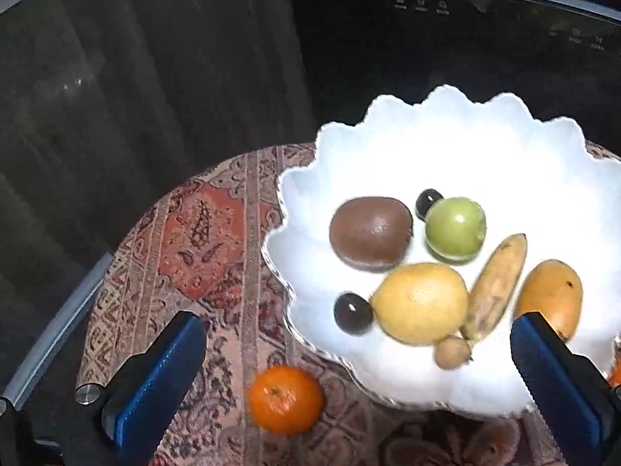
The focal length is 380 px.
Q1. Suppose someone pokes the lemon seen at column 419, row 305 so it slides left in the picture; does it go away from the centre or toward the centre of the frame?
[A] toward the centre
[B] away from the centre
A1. A

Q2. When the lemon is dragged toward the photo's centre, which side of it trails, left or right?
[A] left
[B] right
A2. B

